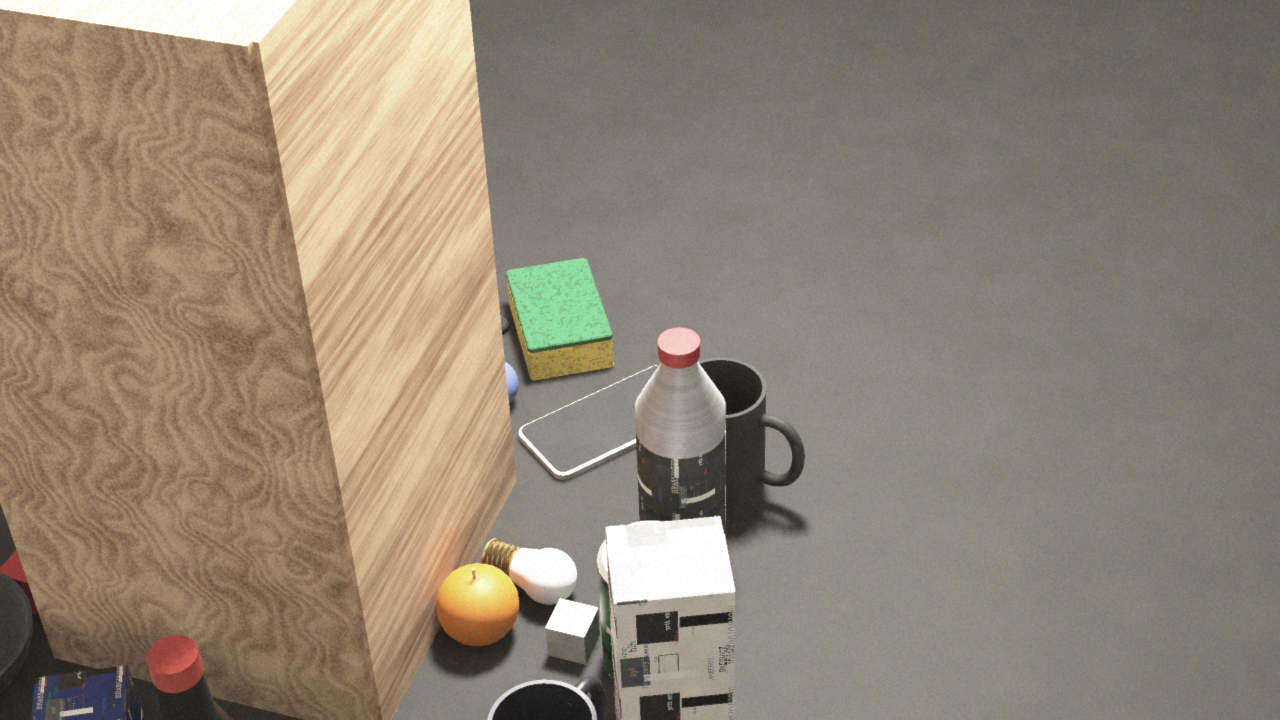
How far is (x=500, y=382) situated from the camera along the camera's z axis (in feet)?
4.840

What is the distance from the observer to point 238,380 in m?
1.164

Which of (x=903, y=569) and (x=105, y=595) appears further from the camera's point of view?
(x=903, y=569)

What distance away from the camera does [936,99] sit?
1.967 m

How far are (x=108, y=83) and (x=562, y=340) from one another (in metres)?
0.646

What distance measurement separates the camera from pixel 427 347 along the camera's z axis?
1312mm

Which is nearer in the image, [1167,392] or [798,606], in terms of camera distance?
[798,606]

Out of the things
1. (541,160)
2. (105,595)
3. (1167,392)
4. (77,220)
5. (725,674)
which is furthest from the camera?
(541,160)

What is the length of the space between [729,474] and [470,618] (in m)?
0.240

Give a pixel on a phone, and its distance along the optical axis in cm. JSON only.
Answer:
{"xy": [587, 429], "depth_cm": 159.1}

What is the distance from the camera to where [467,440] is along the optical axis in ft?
4.677

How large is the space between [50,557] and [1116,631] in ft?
2.534

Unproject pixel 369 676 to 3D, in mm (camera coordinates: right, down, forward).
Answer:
(-187, 219, 1327)

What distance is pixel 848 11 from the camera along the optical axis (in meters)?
2.105

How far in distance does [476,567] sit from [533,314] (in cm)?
31.6

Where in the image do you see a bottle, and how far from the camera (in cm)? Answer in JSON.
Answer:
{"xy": [680, 436], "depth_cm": 137.9}

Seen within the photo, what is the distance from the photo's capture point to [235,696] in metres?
1.386

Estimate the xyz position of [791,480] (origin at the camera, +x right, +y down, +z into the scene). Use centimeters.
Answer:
(11.8, 9.4, 149.9)

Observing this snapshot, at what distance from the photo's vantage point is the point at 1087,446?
1570 millimetres
